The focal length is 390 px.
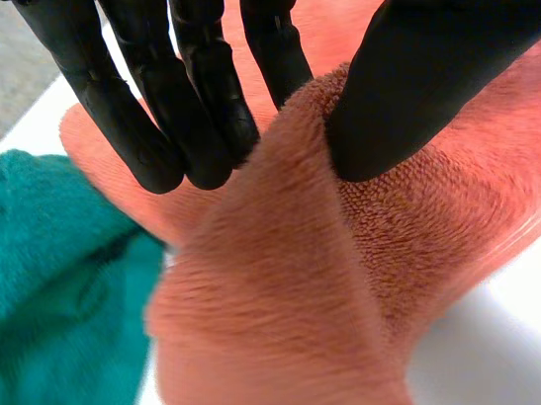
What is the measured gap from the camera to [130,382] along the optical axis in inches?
7.15

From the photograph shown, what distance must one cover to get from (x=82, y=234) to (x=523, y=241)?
0.649 ft

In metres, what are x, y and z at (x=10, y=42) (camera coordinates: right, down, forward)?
(-0.335, -0.206, 0.477)

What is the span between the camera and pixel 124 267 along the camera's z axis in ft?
0.70

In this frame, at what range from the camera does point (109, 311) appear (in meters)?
0.21

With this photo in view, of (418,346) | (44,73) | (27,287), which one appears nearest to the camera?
(418,346)

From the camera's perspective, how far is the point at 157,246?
0.22m

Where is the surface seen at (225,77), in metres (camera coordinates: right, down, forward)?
(-0.016, -0.043, 0.131)

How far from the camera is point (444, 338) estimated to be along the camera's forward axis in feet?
0.42

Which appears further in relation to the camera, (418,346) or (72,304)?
(72,304)

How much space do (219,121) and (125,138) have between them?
3.2 cm

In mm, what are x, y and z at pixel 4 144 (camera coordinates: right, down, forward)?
(-353, -77, 495)

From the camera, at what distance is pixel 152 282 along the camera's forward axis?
0.679 feet

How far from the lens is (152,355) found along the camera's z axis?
18.6cm

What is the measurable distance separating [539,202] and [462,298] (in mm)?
41

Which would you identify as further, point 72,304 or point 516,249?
point 72,304

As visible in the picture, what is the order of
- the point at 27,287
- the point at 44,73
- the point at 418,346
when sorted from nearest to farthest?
the point at 418,346
the point at 27,287
the point at 44,73

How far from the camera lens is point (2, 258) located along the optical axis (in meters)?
0.19

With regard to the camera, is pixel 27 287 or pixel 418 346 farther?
pixel 27 287

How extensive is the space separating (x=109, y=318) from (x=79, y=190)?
0.07 m

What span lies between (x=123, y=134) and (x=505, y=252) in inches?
5.05

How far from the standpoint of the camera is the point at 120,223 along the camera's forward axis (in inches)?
8.56

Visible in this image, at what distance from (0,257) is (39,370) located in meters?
0.06
